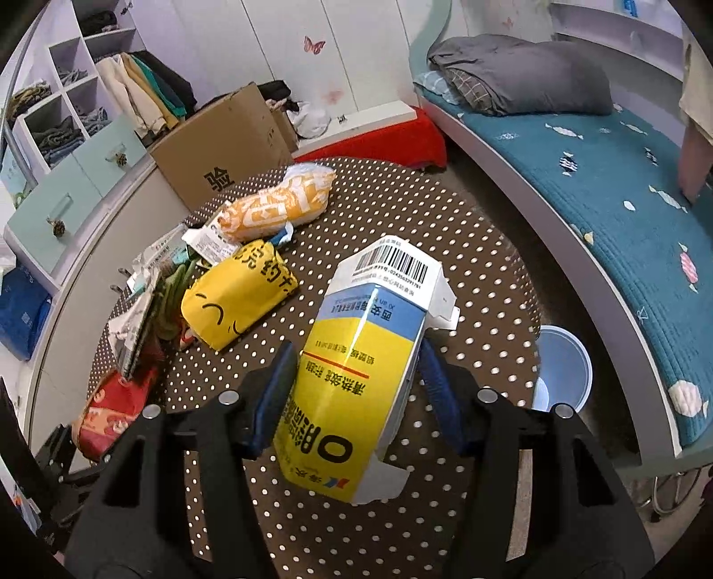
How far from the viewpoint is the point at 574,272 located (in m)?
0.542

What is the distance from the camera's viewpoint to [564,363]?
1.754ft

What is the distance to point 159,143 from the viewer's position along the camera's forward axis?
0.774 metres

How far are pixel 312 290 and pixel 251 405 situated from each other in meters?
0.149

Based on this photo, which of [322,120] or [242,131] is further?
[322,120]

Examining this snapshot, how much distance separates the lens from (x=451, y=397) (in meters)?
0.078

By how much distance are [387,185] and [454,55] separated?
1297 mm

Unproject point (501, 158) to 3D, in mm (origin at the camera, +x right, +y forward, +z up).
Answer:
(482, 776, 390)

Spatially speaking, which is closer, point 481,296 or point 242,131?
point 481,296

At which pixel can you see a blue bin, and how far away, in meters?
(564, 369), 0.537 meters

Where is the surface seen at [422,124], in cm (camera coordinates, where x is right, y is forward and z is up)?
(32.9, 123.1, 76.9)

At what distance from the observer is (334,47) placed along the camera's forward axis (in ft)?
3.755

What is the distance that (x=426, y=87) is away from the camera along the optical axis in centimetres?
125.7

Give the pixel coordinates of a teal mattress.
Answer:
(623, 223)

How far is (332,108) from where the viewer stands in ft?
4.714

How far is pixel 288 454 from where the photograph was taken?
0.301ft

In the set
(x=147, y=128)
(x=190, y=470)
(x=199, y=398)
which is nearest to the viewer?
(x=190, y=470)

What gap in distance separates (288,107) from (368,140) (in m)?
0.478

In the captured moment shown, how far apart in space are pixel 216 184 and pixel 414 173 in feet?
3.185
